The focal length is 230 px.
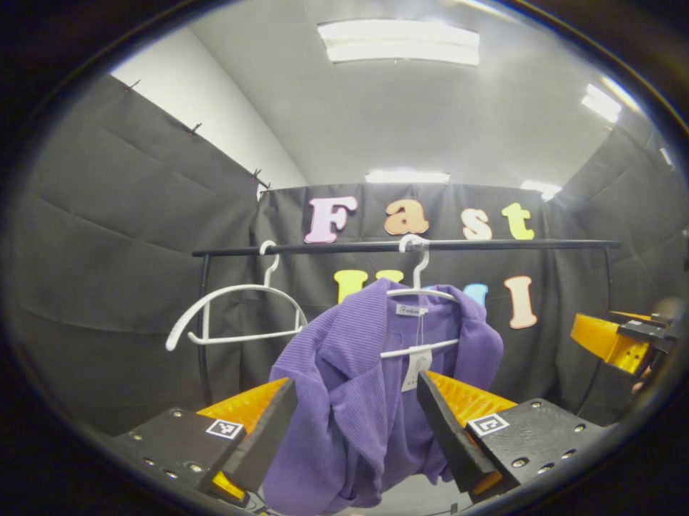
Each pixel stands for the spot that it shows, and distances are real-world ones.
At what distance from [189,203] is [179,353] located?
0.803 m

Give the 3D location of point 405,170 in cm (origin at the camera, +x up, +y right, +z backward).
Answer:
(137.1, 83.5, -285.6)

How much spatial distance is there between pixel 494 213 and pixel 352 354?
1168 millimetres

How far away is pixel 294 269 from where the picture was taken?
117.9 centimetres

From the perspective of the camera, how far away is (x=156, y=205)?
728 mm

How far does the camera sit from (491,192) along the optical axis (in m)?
1.051

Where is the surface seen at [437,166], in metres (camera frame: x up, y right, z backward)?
(1.380, 1.223, -2.638)

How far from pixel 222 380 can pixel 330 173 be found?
313.9 cm

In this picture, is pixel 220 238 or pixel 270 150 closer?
pixel 220 238

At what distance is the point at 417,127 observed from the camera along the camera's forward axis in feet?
6.713

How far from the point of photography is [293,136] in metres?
2.384

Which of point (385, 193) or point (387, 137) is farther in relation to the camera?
point (387, 137)

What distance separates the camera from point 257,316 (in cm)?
109.2

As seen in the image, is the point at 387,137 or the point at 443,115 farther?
the point at 387,137

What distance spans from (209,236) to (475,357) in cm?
121.1

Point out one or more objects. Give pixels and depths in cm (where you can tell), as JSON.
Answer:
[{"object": "rail", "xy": [348, 249], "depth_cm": 39.0}, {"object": "white hanger", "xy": [418, 290]}]

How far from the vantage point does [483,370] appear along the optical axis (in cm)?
28.0

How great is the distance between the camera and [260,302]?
111.9 centimetres
